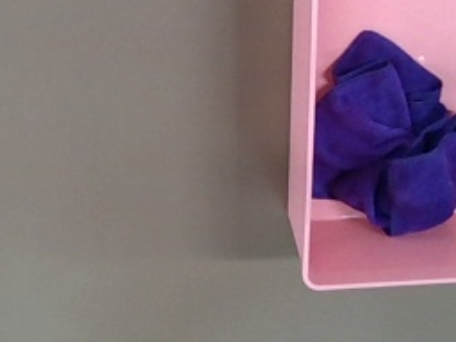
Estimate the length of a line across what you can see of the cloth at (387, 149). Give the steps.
Actual size ~ 13.6 cm
Endpoints: (356, 209), (428, 72)
Apparent size = sqrt((428 - 356)**2 + (209 - 72)**2) = 155 px
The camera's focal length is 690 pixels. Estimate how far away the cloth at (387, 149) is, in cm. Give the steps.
Depth = focal length * actual size / apparent size = 690 * 13.6 / 155 = 60.5 cm
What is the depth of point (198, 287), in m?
0.671
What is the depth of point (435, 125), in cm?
59.7
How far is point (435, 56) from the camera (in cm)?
60.3
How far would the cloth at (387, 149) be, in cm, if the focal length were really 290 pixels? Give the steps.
Depth = focal length * actual size / apparent size = 290 * 13.6 / 155 = 25.4 cm
